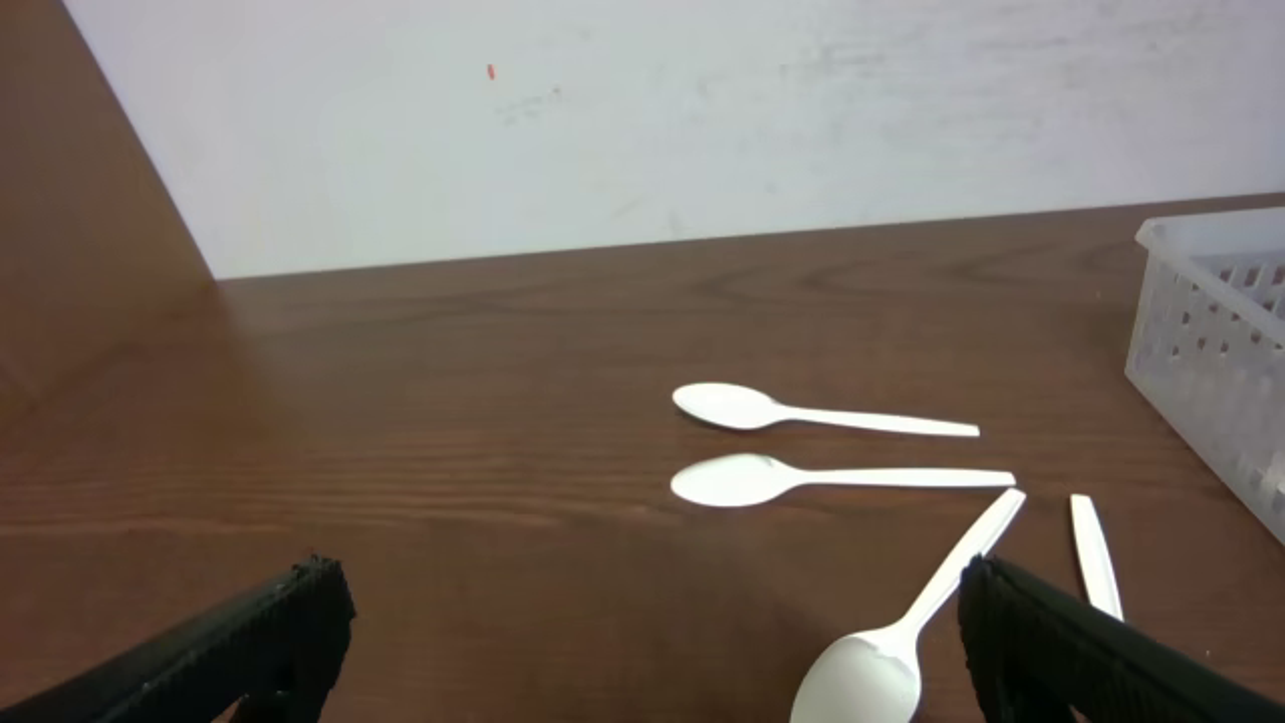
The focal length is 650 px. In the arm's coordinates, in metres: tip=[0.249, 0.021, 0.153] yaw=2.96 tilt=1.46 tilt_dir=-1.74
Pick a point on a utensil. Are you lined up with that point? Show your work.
Utensil: at (1091, 541)
Going straight down, the gripper lands: below the image
Gap right in the image ≈ 0.177 m
Gap up in the image ≈ 0.136 m
Image right, in the arm's axes = (cos(yaw), sin(yaw)) = (cos(2.96), sin(2.96)) = (-0.984, 0.181)
Image up, in the arm's axes = (-sin(yaw), cos(yaw)) = (-0.181, -0.984)
Move = gap right × image right + gap up × image up = 0.177 × (-0.984, 0.181) + 0.136 × (-0.181, -0.984) = (-0.199, -0.102) m
Goal = tip + move = (0.249, 0.021) + (-0.199, -0.102) = (0.050, -0.081) m
Length of the move = √((-0.199)² + (-0.102)²) = 0.224 m
Lined up (within 0.02 m)? 0.224 ≥ 0.02, so no
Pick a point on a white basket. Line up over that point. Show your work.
White basket: at (1207, 350)
Going straight down, the gripper lands: below the image
Gap right in the image ≈ 0.247 m
Gap up in the image ≈ 0.193 m
Image right, in the arm's axes = (cos(yaw), sin(yaw)) = (cos(2.96), sin(2.96)) = (-0.984, 0.181)
Image up, in the arm's axes = (-sin(yaw), cos(yaw)) = (-0.181, -0.984)
Move = gap right × image right + gap up × image up = 0.247 × (-0.984, 0.181) + 0.193 × (-0.181, -0.984) = (-0.278, -0.145) m
Goal = tip + move = (0.249, 0.021) + (-0.278, -0.145) = (-0.029, -0.124) m
Length of the move = √((-0.278)² + (-0.145)²) = 0.314 m
Lined up before the move (within 0.02 m)? 0.314 ≥ 0.02, so no
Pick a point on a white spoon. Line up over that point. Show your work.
White spoon: at (858, 689)
Going straight down, the gripper lands: below the image
Gap right in the image ≈ 0.060 m
Gap up in the image ≈ 0.076 m
Image right, in the arm's axes = (cos(yaw), sin(yaw)) = (cos(2.96), sin(2.96)) = (-0.984, 0.181)
Image up, in the arm's axes = (-sin(yaw), cos(yaw)) = (-0.181, -0.984)
Move = gap right × image right + gap up × image up = 0.060 × (-0.984, 0.181) + 0.076 × (-0.181, -0.984) = (-0.073, -0.064) m
Goal = tip + move = (0.249, 0.021) + (-0.073, -0.064) = (0.176, -0.043) m
Length of the move = √((-0.073)² + (-0.064)²) = 0.097 m
Lined up before the move (within 0.02 m)? 0.097 ≥ 0.02, so no
